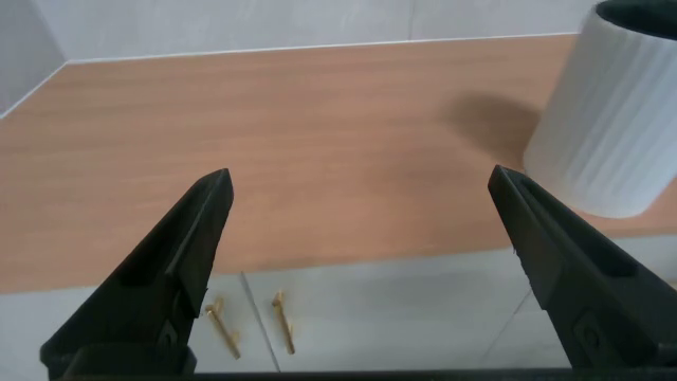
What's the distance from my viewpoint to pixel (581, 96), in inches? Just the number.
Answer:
14.3
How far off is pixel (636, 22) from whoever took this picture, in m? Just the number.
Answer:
0.351
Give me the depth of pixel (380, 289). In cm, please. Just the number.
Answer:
43.5
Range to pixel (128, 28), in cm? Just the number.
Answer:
73.2
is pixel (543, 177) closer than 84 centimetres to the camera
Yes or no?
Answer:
Yes.
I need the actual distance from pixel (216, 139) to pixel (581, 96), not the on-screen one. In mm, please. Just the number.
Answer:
488
